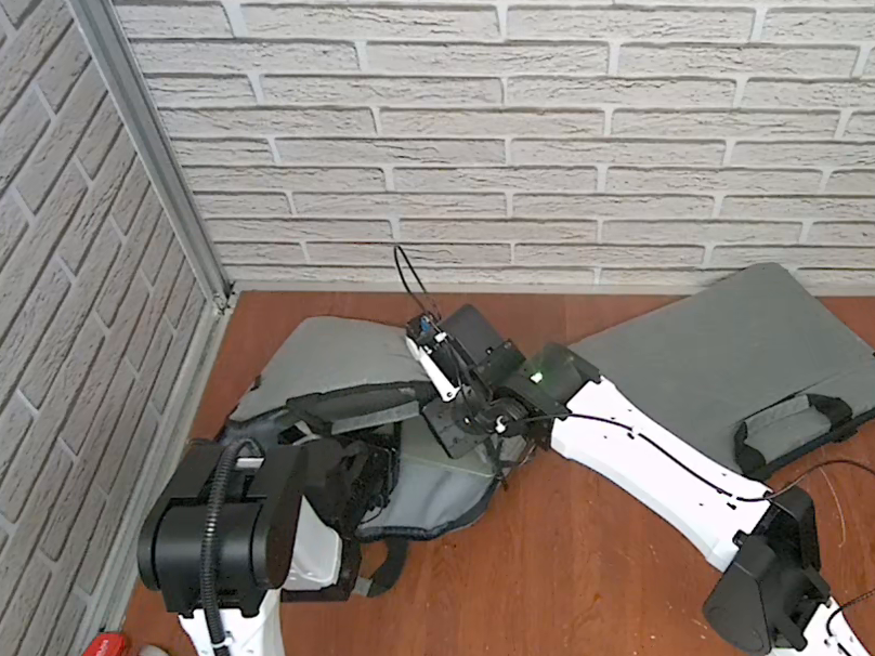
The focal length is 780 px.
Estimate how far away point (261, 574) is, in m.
0.552
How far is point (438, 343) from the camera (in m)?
0.709
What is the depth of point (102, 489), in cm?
96.4
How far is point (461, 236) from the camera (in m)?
1.196
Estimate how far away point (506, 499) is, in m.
1.014
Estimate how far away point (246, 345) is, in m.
1.165
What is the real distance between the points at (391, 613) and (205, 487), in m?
0.370
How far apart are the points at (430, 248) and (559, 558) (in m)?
0.536
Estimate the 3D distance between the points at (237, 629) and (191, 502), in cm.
9.9
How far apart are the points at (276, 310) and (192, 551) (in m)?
0.722
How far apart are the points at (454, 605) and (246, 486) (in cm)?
35.1
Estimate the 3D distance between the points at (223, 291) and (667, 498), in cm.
90.7
